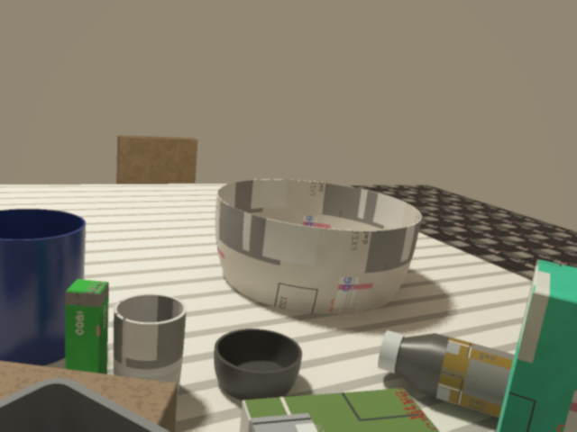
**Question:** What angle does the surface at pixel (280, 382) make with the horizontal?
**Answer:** 84 degrees

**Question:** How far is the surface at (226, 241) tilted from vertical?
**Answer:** 6 degrees

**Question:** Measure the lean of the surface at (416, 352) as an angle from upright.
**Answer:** 38 degrees

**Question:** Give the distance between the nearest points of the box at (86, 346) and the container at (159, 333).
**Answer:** 4 mm

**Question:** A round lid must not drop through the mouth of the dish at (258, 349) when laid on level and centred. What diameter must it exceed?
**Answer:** 60 mm

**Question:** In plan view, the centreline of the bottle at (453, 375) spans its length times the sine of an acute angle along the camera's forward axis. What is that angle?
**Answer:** 24 degrees

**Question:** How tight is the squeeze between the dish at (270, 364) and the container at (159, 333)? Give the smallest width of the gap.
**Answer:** 23 mm

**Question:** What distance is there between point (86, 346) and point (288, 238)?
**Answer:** 211 mm

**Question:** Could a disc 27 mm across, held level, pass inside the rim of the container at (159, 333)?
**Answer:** yep

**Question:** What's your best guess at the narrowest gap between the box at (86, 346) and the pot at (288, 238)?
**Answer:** 182 mm

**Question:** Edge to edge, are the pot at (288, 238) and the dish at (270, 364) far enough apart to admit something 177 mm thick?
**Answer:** nope

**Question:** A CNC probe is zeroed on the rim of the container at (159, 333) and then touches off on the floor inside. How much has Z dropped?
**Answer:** 58 mm

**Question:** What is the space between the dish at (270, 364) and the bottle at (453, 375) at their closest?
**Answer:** 59 mm

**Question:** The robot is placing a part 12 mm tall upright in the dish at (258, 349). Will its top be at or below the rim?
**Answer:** yep

